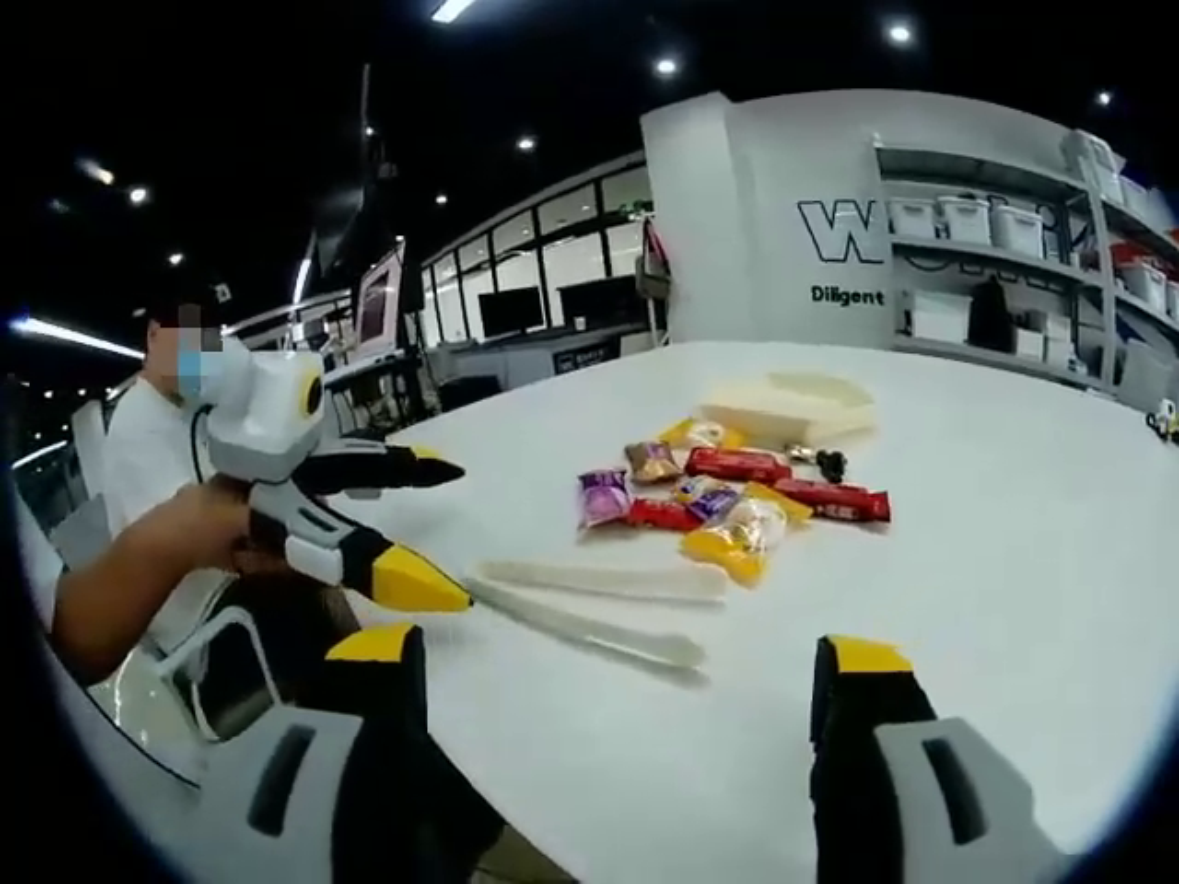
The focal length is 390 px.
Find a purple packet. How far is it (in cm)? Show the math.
Location: (603, 487)
Edge pixels: (581, 499), (629, 497)
Size in the image = sqrt((629 - 581)**2 + (499 - 497)**2) = 48 px
Physical size ~ 3.3 cm
Distance from the camera = focal length * physical size / size in the image = 390 * 3.3 / 48 = 26.8 cm
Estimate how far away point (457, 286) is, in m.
4.919
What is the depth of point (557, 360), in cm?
228.4
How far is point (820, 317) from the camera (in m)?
2.264
